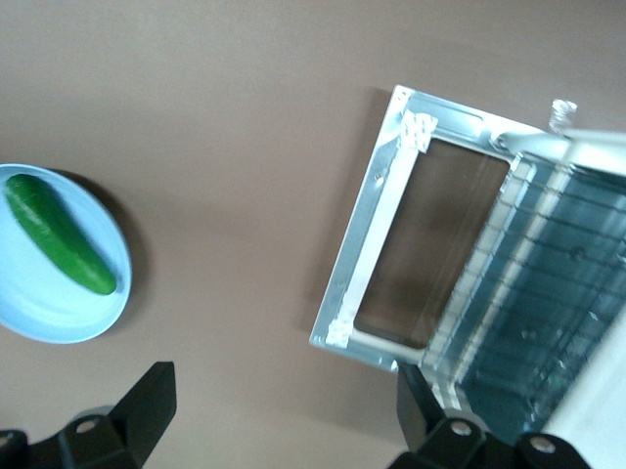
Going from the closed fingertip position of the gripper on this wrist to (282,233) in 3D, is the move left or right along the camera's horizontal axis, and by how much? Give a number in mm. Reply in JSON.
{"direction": "left", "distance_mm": 30}

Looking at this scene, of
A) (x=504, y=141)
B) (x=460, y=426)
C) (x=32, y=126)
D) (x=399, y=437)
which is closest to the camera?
(x=460, y=426)

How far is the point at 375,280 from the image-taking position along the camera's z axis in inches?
17.41

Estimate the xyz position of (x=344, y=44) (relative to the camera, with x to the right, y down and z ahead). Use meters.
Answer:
(0.027, -0.186, 0.365)

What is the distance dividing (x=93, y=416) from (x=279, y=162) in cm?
33.2

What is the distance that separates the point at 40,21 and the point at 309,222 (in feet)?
1.126

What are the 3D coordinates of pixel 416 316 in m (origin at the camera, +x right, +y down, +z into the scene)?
(0.119, 0.098, 0.452)

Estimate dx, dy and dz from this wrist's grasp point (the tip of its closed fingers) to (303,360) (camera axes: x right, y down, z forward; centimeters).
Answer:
(-0.8, 10.8, 32.9)

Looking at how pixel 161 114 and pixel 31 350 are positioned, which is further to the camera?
pixel 31 350

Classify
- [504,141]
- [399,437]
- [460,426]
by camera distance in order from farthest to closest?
[399,437], [504,141], [460,426]

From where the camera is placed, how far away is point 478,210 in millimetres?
406

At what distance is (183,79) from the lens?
0.387 m

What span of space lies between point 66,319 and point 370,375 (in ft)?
1.311

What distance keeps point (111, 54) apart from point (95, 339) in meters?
0.358

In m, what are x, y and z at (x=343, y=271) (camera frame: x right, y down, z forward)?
(0.028, 0.038, 0.401)

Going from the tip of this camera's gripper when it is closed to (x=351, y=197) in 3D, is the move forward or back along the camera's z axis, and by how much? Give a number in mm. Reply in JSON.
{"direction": "forward", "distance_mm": 258}

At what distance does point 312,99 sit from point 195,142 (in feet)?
0.442

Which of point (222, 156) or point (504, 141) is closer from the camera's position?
point (504, 141)

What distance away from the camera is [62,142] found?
41.8 cm

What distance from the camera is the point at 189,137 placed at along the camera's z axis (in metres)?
0.405

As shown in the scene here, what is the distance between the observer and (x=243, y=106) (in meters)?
0.390

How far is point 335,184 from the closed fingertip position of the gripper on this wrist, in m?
0.278

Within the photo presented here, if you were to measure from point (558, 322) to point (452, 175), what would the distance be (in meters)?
0.180

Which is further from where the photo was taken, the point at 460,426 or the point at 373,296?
the point at 373,296

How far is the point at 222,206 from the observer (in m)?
0.427

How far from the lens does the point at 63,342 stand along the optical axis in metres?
0.475

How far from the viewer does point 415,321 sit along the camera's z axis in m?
0.455
